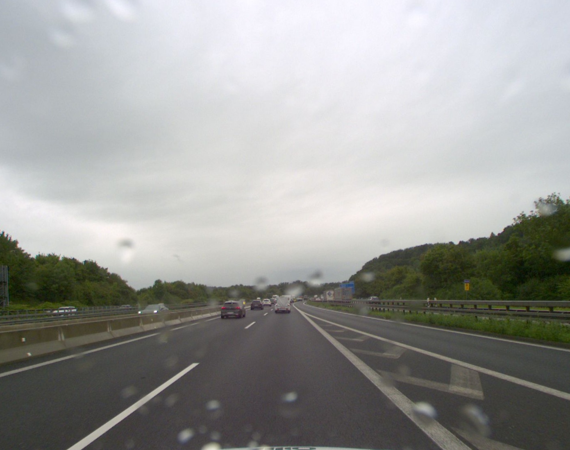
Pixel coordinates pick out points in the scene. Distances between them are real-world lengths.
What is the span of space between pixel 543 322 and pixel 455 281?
1908 inches

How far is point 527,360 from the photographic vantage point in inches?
355

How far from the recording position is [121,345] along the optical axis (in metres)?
13.3

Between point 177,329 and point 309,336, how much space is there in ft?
28.1

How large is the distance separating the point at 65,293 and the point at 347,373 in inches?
3313

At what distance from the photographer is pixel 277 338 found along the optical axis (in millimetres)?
14970

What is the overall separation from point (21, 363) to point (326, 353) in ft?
25.9

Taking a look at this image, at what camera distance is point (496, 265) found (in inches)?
2595

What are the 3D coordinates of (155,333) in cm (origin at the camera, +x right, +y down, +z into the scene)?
(-613, 509, 1806)

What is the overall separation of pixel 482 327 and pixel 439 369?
10270mm

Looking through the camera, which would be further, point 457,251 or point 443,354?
point 457,251

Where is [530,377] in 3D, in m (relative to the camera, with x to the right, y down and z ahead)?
(4.51, 2.78, 7.01)

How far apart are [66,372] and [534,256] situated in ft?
223

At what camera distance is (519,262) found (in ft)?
226

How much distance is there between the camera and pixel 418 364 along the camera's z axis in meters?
8.59

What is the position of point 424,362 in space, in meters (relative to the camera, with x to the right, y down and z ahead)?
(3.21, 3.15, 8.82)

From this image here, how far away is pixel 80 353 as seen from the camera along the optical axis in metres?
11.3

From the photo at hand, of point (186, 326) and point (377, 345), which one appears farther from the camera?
point (186, 326)

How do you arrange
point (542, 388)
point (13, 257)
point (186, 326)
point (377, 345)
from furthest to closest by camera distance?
point (13, 257)
point (186, 326)
point (377, 345)
point (542, 388)

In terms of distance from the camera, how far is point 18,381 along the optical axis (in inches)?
291

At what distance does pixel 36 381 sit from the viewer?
734 centimetres

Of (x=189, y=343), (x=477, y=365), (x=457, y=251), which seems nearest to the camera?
(x=477, y=365)

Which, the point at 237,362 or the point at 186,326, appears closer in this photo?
the point at 237,362
